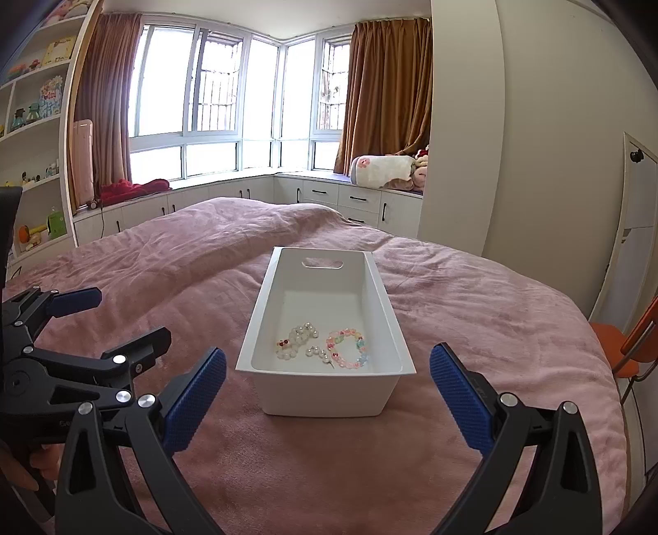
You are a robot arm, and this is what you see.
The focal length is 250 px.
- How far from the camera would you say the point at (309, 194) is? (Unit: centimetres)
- I'd say 204.2 cm.
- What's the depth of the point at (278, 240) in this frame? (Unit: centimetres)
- I'd estimate 69.9 cm.
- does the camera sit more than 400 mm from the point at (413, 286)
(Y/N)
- Y.
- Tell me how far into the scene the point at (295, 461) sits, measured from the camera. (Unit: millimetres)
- Somewhere near 220 mm.
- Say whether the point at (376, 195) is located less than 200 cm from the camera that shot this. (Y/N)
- Y.
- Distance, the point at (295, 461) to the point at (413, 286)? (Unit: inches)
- Straight line: 17.5 in.
